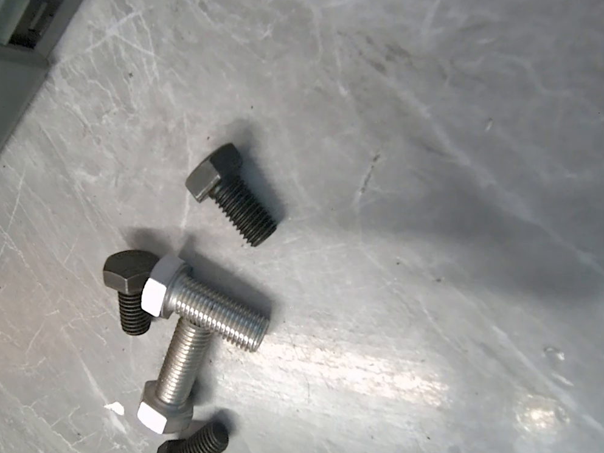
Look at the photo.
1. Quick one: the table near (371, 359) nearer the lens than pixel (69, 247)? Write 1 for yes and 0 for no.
1
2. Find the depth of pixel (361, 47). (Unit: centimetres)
roughly 14.1 centimetres
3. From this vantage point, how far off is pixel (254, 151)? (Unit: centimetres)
roughly 15.7 centimetres
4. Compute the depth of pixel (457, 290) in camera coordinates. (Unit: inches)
roughly 5.7 inches
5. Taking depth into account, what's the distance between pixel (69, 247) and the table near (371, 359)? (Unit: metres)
roughly 0.152 metres
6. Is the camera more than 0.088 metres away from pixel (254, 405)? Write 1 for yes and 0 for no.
1
